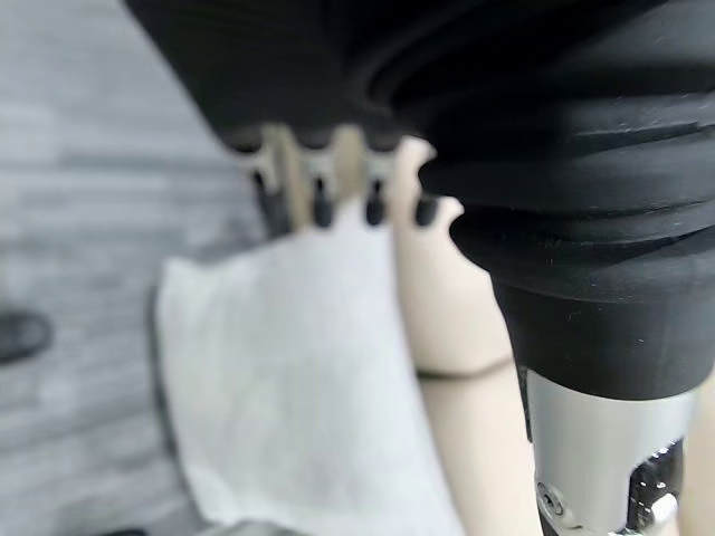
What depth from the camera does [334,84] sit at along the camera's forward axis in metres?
0.075

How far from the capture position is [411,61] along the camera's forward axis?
60 millimetres

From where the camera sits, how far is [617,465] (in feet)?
0.268

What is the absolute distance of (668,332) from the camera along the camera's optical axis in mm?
67

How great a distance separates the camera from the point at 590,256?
59mm

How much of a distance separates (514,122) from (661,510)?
0.318 ft

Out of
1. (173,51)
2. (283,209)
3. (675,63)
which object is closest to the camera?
(675,63)

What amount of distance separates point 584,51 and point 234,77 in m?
0.067

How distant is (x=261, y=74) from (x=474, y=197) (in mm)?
52

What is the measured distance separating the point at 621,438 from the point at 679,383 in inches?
0.69

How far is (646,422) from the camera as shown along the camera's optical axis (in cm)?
7.7

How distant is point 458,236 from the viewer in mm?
74

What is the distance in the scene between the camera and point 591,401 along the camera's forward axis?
79mm

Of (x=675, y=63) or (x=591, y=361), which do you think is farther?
(x=591, y=361)

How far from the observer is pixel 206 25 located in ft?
0.213

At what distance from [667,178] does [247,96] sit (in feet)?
0.273

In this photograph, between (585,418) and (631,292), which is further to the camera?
(585,418)

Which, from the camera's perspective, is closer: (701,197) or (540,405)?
(701,197)

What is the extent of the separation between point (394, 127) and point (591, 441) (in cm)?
8.7

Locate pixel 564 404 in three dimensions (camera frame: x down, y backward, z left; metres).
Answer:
(0.028, -0.083, -0.047)

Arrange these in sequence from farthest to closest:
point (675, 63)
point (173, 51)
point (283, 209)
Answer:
point (283, 209) > point (173, 51) > point (675, 63)

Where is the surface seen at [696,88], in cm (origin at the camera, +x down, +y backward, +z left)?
(-2.8, -4.8, -4.6)

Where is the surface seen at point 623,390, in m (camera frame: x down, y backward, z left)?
(0.021, -0.073, -0.054)
